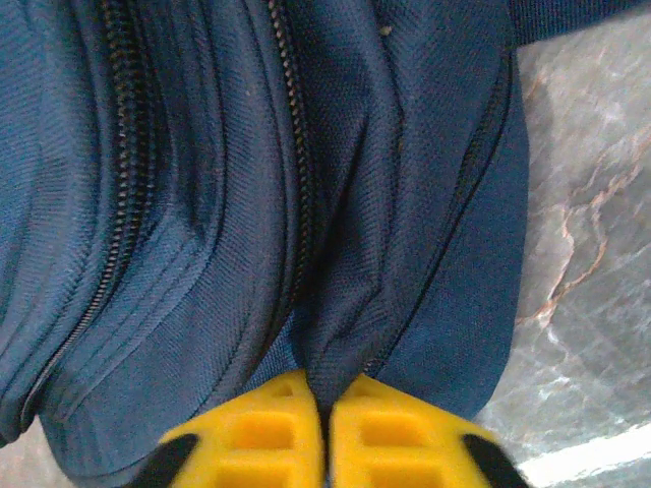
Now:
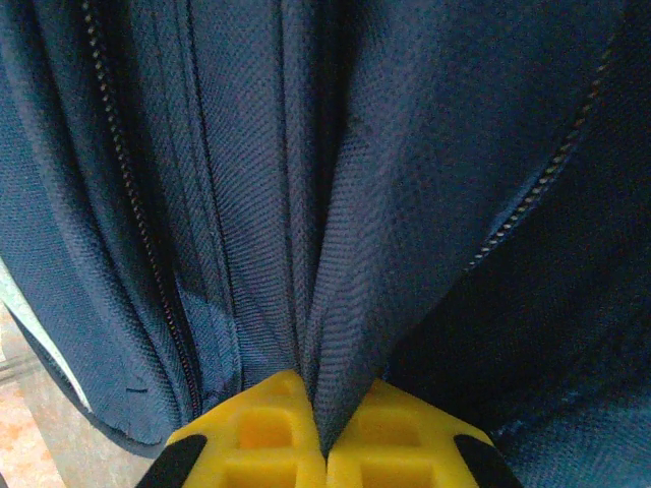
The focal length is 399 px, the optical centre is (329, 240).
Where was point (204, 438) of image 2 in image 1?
on the gripper
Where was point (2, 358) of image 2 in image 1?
out of view
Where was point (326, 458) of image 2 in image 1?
on the gripper
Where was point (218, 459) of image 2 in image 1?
on the gripper
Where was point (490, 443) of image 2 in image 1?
on the gripper
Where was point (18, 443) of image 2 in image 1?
out of view
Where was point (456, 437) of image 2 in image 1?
on the gripper
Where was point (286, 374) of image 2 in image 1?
on the gripper
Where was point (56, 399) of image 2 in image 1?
out of view
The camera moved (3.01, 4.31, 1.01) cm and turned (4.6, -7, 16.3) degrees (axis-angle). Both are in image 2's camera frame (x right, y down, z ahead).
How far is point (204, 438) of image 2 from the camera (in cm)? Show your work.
Match in image 1: it moves with the camera, so can't triangulate
Estimated depth ≈ 6.2 cm
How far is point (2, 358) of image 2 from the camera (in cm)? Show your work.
Match in image 1: out of view, so can't triangulate
Estimated depth ≈ 74.9 cm
